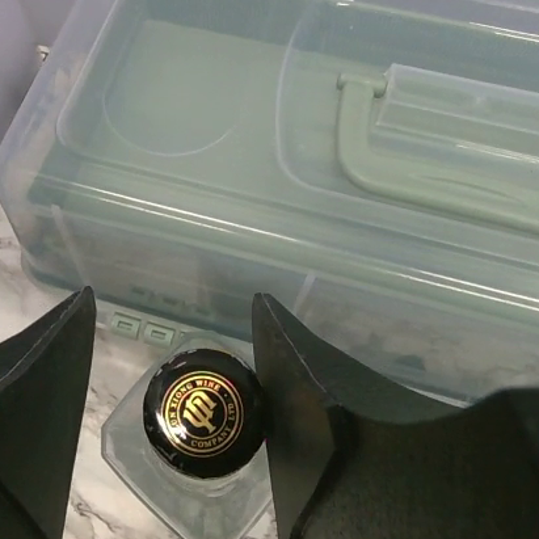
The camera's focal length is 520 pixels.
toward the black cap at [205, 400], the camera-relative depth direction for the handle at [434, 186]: closer
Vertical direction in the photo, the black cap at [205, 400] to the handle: up.
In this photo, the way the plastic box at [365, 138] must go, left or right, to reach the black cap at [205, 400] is left.
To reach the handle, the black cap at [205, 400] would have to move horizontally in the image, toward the right.
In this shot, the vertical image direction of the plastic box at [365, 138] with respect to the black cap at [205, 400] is up.
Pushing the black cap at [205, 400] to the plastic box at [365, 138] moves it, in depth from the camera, farther
